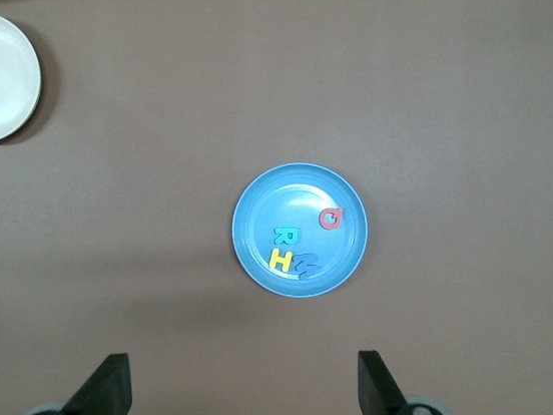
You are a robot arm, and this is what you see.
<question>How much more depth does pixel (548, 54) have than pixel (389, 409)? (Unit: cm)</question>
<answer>About 46.0 centimeters.</answer>
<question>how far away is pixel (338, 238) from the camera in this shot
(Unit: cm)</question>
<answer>About 58.1 centimeters.</answer>
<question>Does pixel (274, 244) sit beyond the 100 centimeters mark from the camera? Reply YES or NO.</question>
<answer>NO.</answer>
